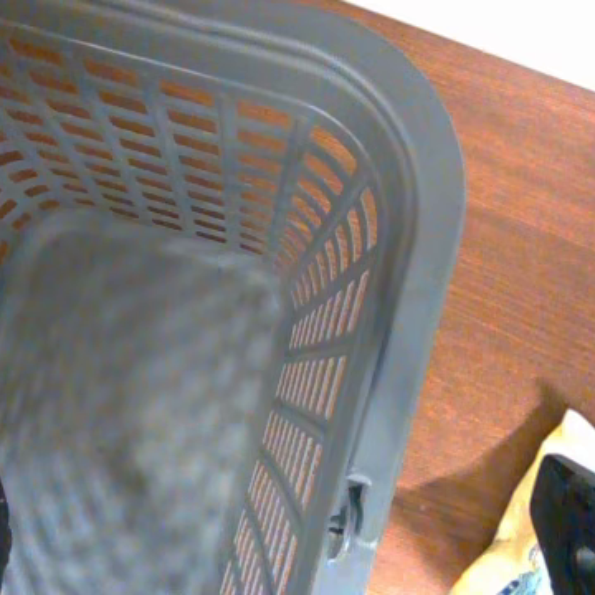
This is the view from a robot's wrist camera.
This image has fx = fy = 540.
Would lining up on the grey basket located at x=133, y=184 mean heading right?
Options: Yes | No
No
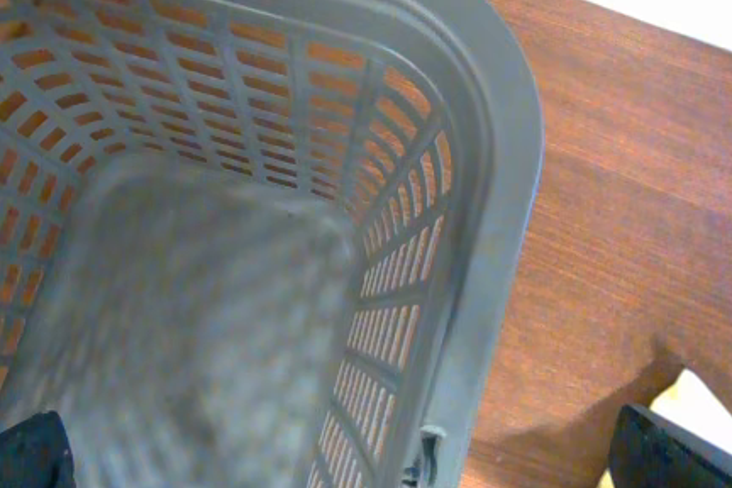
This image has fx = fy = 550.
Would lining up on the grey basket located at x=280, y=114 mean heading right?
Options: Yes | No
No
